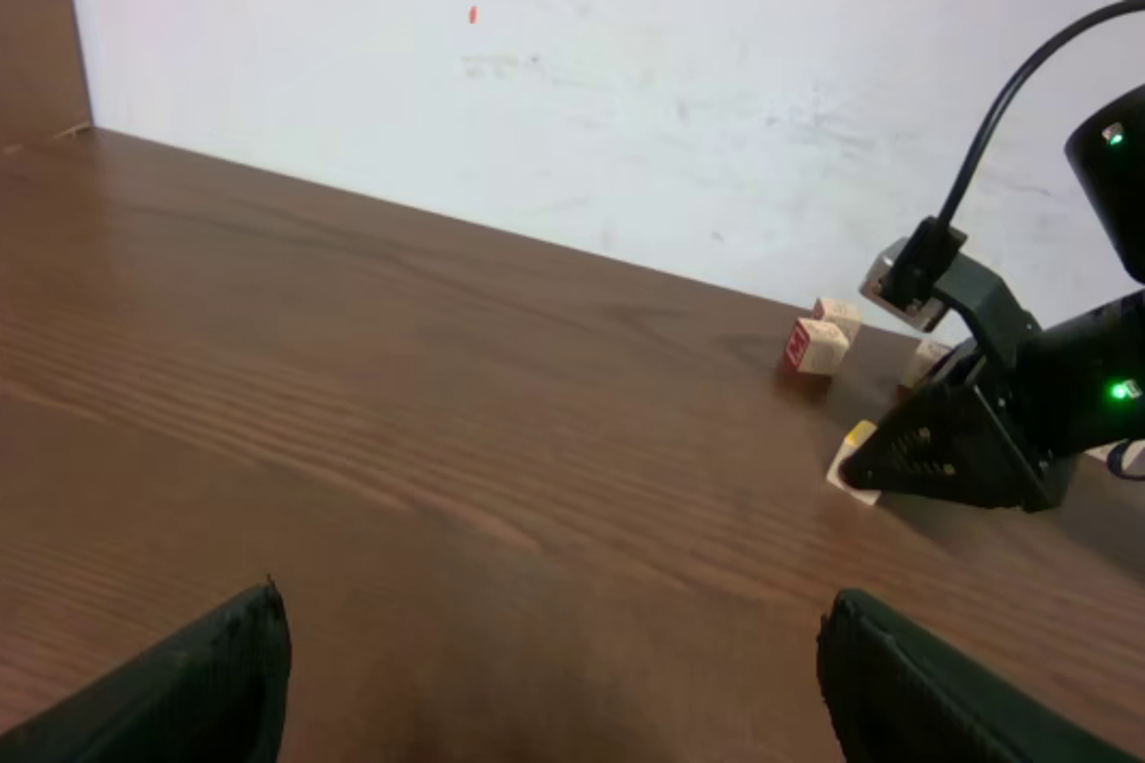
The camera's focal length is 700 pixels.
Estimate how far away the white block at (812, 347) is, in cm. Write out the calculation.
True span ≈ 4.1 cm
Endpoints: (788, 343), (845, 353)
Span in pixels = √((845 − 788)² + (353 − 343)²) = 58 px
Distance from the camera = focal length × true span / span in pixels = 700 × 4.1 / 58 = 49.5 cm
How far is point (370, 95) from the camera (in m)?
0.591
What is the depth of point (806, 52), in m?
0.506
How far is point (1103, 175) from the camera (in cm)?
27.8
